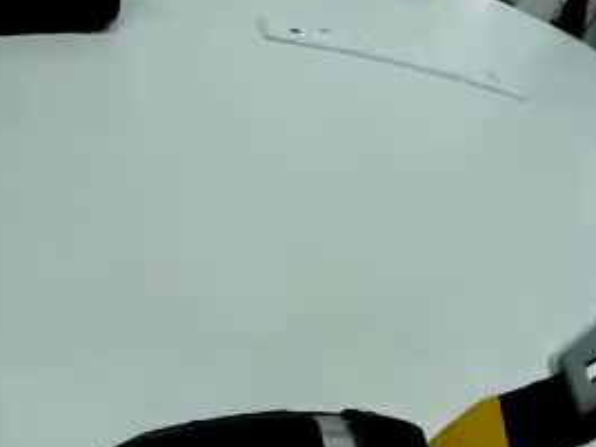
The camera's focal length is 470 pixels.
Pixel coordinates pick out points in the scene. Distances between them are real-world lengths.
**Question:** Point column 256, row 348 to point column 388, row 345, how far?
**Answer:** 2.3 inches.

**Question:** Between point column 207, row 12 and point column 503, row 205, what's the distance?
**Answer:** 12.8 inches.

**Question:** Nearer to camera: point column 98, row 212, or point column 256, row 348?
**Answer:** Point column 256, row 348.

